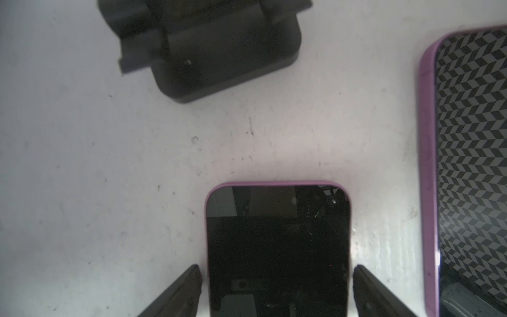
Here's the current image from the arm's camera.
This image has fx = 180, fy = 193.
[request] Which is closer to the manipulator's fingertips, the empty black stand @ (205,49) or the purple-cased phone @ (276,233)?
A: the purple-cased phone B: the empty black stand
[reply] A
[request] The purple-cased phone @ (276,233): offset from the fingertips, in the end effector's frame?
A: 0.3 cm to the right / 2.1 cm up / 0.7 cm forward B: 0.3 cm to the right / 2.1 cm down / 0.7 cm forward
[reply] A
